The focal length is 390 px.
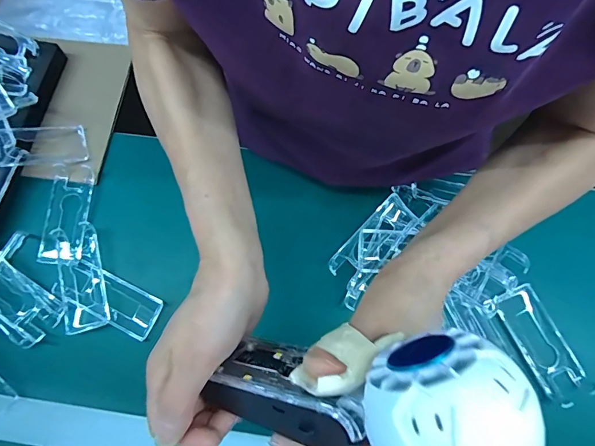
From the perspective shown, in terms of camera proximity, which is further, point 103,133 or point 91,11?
point 91,11

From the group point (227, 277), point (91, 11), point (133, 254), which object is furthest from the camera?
point (91, 11)

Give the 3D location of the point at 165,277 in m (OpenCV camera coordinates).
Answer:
(-0.146, 0.060, 0.423)

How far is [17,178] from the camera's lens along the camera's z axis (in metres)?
0.414

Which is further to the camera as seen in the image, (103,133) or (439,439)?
(103,133)

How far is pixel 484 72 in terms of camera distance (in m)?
0.184

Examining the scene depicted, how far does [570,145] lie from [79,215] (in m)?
0.453

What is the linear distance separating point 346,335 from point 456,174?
1.022 feet

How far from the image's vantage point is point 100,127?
45.3 centimetres

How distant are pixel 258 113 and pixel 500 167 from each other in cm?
18.8

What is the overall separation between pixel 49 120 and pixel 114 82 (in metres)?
0.089

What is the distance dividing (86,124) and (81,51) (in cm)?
11.0

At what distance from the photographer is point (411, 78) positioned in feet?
0.637

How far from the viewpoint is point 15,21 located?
32.73 inches

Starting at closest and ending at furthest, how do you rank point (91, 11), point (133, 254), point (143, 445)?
1. point (143, 445)
2. point (133, 254)
3. point (91, 11)

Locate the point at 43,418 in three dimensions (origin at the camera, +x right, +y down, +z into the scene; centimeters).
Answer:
(-24.5, 18.8, 36.2)

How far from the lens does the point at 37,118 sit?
1.456 ft

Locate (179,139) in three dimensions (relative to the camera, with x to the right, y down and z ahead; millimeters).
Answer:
(-81, -57, 262)

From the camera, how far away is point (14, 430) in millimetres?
361

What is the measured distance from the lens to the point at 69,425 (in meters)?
0.363

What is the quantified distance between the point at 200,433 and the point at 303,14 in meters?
0.226

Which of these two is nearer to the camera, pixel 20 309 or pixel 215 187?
pixel 215 187

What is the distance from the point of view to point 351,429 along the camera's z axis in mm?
169
